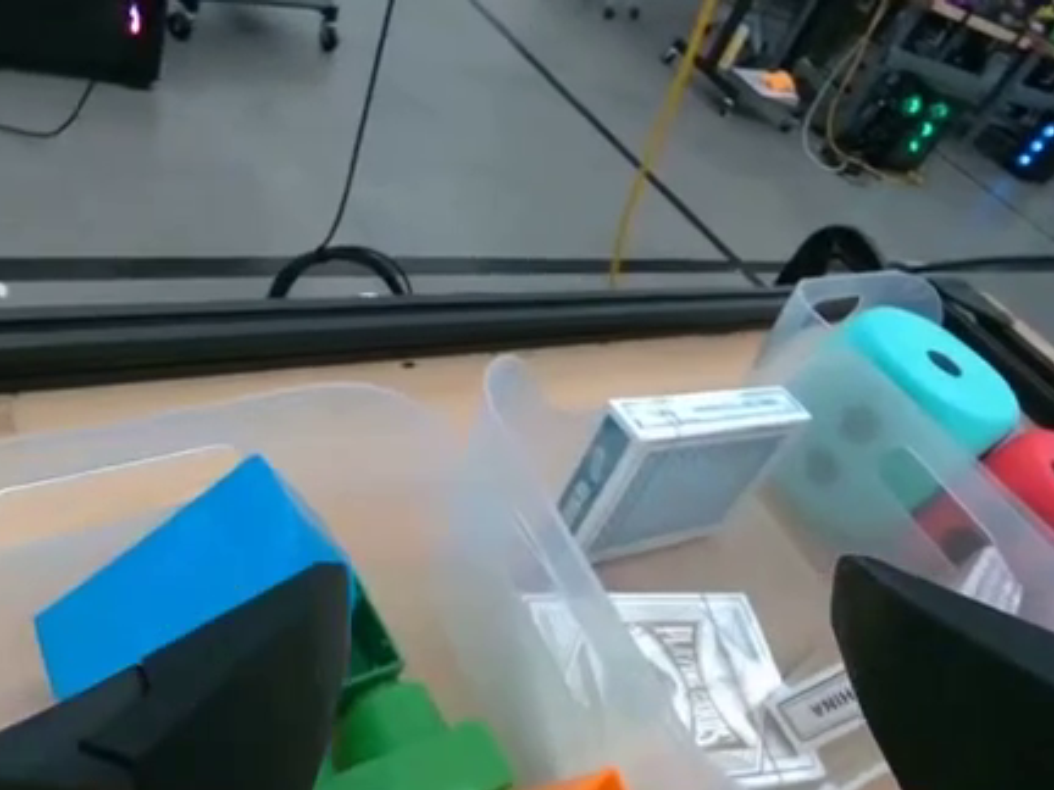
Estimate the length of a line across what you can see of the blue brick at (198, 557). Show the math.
Physical span ≈ 6.5 cm
Edge pixels: (34, 636), (305, 507)
Apparent span = √((305 - 34)² + (636 - 507)²) = 300 px
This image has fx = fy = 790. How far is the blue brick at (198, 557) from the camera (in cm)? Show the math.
Depth = focal length × physical span / apparent span = 790 × 6.5 / 300 = 17.1 cm
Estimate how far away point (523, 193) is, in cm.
249.5
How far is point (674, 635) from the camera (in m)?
0.258
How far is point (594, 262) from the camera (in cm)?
235.5
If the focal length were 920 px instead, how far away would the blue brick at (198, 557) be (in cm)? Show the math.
Depth = focal length × physical span / apparent span = 920 × 6.5 / 300 = 19.9 cm
